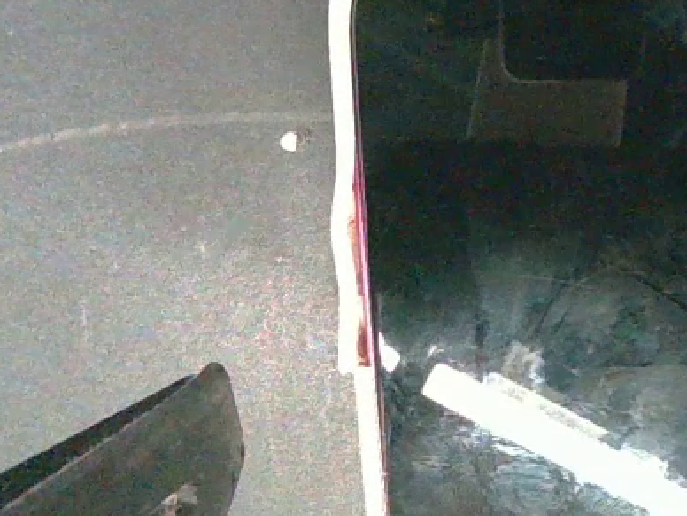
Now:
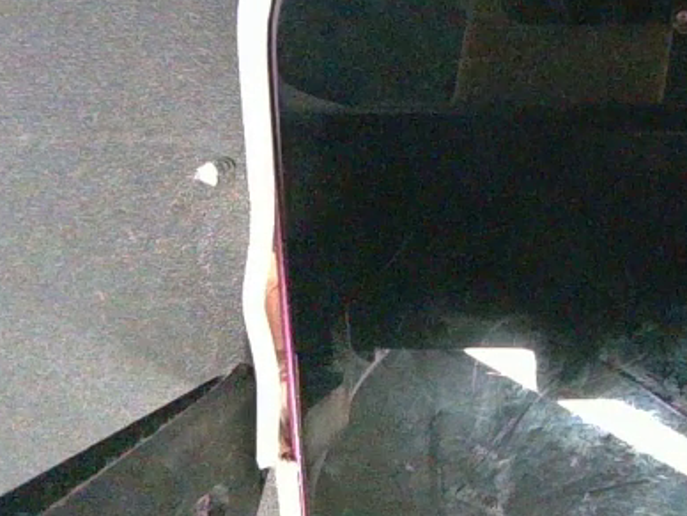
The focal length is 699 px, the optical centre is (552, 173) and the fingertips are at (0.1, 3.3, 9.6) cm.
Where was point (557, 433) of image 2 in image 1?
[575, 324]
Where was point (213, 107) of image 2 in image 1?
[294, 90]
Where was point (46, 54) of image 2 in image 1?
[171, 56]
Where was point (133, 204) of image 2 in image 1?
[230, 170]
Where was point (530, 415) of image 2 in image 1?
[553, 310]
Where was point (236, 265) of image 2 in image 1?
[310, 215]
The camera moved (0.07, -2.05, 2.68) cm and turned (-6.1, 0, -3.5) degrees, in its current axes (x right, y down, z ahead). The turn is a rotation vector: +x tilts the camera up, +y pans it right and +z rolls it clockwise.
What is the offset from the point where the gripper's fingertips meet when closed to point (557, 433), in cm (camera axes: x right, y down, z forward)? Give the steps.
Same point in image 1: (575, 324)
Lens distortion: small
Corrected for the turn = (575, 324) rotated by (6.1, 0, 3.5) degrees = (568, 249)
Disparity in y = 249 - 433 = -184 px
Pixels from centre = 249 - 173 = 76 px
Depth = (focal length * move down - pixels from centre * move ahead) / disparity = (699 * (-2.05) - 76 * 2.68) / (-184) = (-1432.95 - 203.68) / (-184) = -1636.63 / (-184) = 8.9 cm
Right of the camera = (x - centre x) * depth / focal length = (557 - 552) * 8.9 / 699 = 0.1 cm
Down from the camera = (y - centre y) * depth / focal length = (433 - 173) * 8.9 / 699 = 3.3 cm
Offset = (right, down, depth) - fingertips = (0.1, 3.3, 8.9) - (0.1, 3.3, 9.6) = (0.0, 0.0, -0.7) cm
Between the fingers? yes
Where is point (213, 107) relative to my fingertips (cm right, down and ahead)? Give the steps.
Same point in image 1: (294, 90)
Lens distortion: small
Corrected for the turn = (294, 90) rotated by (6.1, 0, 3.5) degrees = (297, -3)
Disparity in y = -3 - 107 = -110 px
Pixels from centre = -3 - 173 = -176 px
Depth = (focal length * move down - pixels from centre * move ahead) / disparity = (699 * (-2.05) - (-176) * 2.68) / (-110) = (-1432.95 - (-471.68)) / (-110) = -961.27 / (-110) = 8.7 cm
Right of the camera = (x - centre x) * depth / focal length = (213 - 552) * 8.7 / 699 = -4.2 cm
Down from the camera = (y - centre y) * depth / focal length = (107 - 173) * 8.7 / 699 = -0.8 cm
Offset = (right, down, depth) - fingertips = (-4.2, -0.8, 8.7) - (0.1, 3.3, 9.6) = (-4.3, -4.1, -0.9) cm
Between the fingers? no
